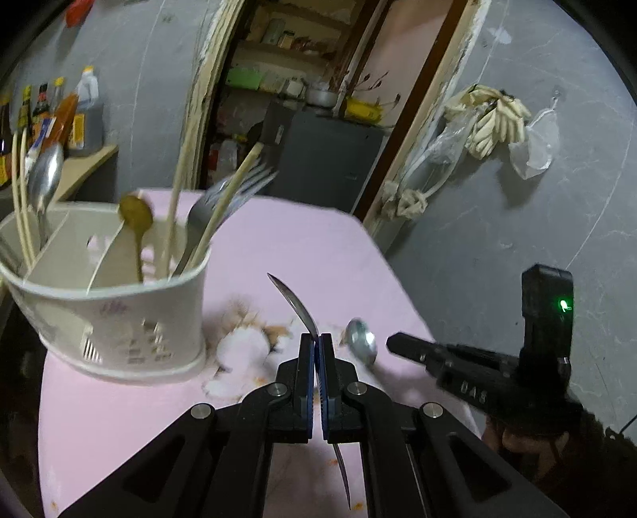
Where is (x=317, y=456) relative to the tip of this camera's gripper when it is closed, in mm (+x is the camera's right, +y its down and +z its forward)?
(2, 115, 37)

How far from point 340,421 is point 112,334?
135mm

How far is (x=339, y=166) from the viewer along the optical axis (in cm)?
113.1

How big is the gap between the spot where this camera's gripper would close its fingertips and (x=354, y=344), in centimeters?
15.2

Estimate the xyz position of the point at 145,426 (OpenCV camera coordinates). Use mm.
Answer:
(-137, 120, 135)

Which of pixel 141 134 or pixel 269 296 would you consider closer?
pixel 269 296

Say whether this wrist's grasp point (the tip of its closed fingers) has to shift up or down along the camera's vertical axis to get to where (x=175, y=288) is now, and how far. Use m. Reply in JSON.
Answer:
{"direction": "up", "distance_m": 0.030}

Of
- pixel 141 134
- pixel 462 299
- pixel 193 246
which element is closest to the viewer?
pixel 193 246

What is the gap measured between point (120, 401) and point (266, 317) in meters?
0.175

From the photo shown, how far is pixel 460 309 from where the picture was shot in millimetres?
709

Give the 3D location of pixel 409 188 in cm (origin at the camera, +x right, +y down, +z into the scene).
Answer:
(34.1, -32.4, 80.0)

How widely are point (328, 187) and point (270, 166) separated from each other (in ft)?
1.023

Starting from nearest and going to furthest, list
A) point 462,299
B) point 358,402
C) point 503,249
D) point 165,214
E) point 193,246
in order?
point 358,402 < point 193,246 < point 165,214 < point 503,249 < point 462,299

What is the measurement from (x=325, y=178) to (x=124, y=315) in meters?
1.182

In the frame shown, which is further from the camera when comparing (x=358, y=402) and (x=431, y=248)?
(x=431, y=248)

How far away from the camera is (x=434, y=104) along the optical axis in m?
0.621

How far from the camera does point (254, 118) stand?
1539 mm

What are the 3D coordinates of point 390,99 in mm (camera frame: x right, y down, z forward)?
(414, -975, 1037)

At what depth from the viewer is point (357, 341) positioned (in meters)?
0.269

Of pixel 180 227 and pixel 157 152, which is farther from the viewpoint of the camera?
pixel 157 152

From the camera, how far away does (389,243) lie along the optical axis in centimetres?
104.3

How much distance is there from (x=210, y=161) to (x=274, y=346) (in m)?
1.507

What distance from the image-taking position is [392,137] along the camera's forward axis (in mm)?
806

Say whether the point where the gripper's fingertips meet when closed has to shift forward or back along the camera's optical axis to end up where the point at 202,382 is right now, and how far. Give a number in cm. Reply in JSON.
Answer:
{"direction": "forward", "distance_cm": 5.7}

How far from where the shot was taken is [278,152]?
102.0 cm

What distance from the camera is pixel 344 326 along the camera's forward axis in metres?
0.292

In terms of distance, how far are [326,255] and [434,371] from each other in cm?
25.9
